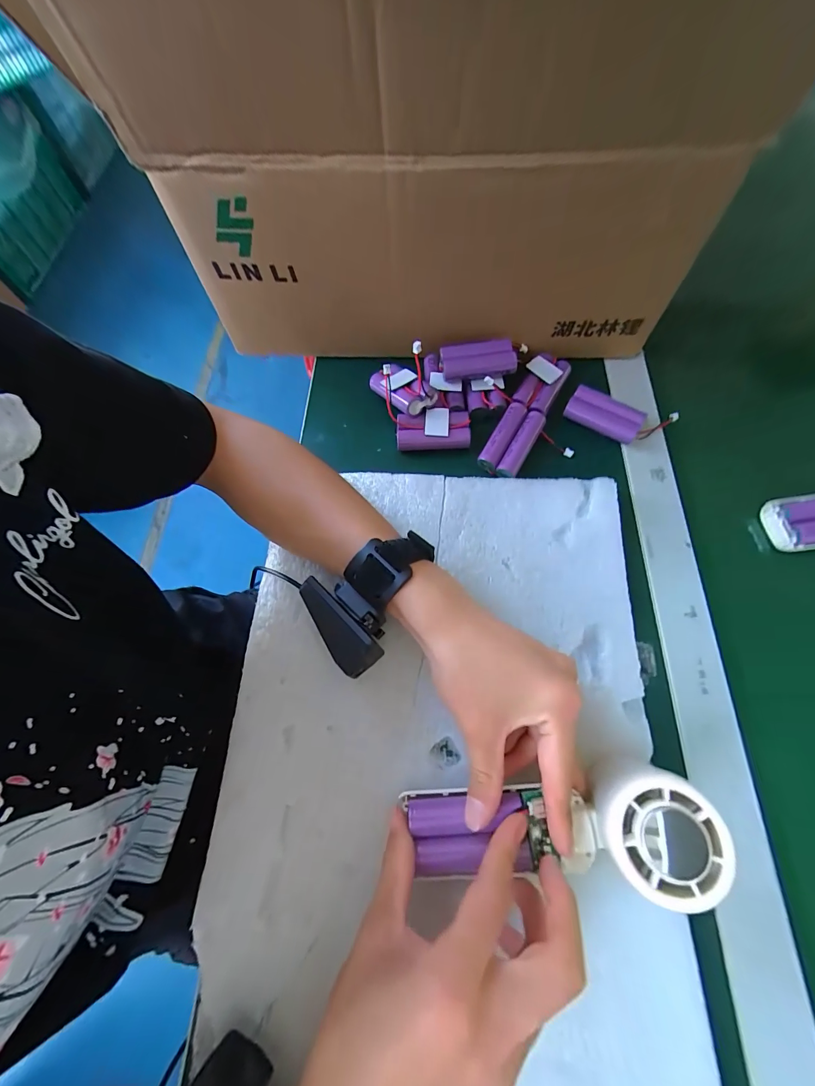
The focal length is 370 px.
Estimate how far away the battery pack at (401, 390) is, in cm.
34.6
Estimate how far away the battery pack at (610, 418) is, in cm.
34.5
